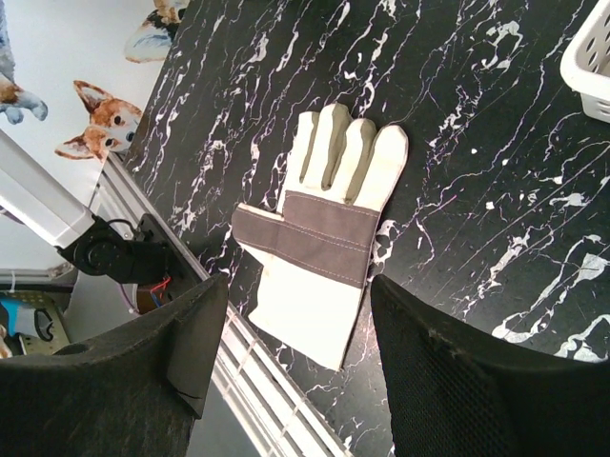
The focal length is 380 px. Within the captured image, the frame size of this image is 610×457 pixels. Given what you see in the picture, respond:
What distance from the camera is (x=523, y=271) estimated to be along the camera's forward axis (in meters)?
0.28

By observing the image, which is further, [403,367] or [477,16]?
[477,16]

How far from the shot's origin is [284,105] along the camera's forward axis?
17.97 inches

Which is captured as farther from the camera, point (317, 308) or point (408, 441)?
point (317, 308)

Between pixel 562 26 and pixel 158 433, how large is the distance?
0.36m

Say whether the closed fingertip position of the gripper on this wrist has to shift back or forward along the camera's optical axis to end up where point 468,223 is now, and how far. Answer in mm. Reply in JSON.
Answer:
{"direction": "forward", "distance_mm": 159}

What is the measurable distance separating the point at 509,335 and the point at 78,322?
2.502 ft

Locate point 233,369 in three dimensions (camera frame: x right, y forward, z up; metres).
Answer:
(-0.090, 0.461, -0.170)

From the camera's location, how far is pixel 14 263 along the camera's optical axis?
72.2cm

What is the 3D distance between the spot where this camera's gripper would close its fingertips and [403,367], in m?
0.06

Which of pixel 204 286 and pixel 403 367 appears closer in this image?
pixel 403 367

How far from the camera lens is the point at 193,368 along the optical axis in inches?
3.99

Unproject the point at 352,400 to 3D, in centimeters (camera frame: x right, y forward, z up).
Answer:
(4.4, 35.5, -16.0)

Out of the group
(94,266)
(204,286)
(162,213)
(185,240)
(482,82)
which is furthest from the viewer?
(162,213)

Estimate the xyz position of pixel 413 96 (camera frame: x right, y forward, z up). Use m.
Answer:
(0.102, 0.352, 0.129)

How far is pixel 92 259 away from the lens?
45.2cm

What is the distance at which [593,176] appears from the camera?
0.26 metres

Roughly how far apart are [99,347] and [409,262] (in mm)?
295

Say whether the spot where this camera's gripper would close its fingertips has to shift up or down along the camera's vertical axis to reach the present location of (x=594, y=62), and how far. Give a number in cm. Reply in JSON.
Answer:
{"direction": "up", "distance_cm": 12.3}

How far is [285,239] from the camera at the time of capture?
41.1 cm

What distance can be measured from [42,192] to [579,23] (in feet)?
1.70

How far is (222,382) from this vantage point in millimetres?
466

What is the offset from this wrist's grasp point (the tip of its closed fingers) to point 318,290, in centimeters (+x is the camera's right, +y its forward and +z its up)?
(1.6, 23.1, -4.0)

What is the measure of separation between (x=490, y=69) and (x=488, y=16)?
0.05 metres

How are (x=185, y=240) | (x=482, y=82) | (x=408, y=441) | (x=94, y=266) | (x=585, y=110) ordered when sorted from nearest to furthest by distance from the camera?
(x=408, y=441) < (x=585, y=110) < (x=482, y=82) < (x=94, y=266) < (x=185, y=240)

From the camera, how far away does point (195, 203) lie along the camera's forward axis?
0.55 meters

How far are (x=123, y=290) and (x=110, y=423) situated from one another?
0.62 m
